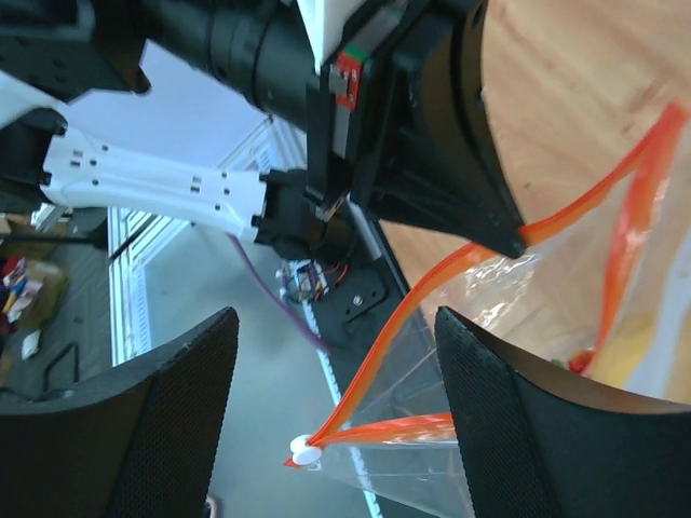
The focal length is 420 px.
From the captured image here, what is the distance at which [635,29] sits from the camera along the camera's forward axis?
40.2 cm

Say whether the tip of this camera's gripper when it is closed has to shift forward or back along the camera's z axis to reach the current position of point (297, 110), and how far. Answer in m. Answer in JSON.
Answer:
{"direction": "forward", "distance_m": 0.020}

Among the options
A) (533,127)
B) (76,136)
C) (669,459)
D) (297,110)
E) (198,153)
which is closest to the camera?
(669,459)

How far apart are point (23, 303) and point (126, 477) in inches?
137.87

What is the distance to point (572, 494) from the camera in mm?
64

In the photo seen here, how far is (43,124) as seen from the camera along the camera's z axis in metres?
0.361

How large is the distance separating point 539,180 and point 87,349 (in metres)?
2.898

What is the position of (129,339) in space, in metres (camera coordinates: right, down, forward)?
(-0.405, 0.157, 0.794)

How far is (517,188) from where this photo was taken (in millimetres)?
430

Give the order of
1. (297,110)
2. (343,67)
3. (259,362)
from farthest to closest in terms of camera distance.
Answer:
(259,362), (297,110), (343,67)

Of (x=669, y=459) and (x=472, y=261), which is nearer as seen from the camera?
(x=669, y=459)

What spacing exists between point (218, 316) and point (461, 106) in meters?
0.116

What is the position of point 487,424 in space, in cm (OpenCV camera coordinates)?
(3.3, 3.8, 9.4)

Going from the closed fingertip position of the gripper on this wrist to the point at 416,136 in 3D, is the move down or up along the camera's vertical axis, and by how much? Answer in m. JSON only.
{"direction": "up", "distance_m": 0.065}

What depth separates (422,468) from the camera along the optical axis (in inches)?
15.85

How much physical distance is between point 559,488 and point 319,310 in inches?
18.72

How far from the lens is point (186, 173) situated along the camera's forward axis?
40.4 centimetres

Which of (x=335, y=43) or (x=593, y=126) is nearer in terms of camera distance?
(x=335, y=43)

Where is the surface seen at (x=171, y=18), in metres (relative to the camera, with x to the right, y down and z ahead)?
(-0.071, -0.100, 0.173)

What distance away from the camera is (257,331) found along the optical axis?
0.596 metres

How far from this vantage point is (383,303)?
0.483m

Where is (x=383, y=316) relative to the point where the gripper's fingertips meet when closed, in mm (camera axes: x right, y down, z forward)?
(50, 48, 329)

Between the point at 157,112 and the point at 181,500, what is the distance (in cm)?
67.4

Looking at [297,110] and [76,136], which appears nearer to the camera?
[297,110]

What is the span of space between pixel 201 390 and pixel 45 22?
0.166 meters

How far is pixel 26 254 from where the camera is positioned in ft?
10.282

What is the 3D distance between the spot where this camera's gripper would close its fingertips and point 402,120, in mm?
75
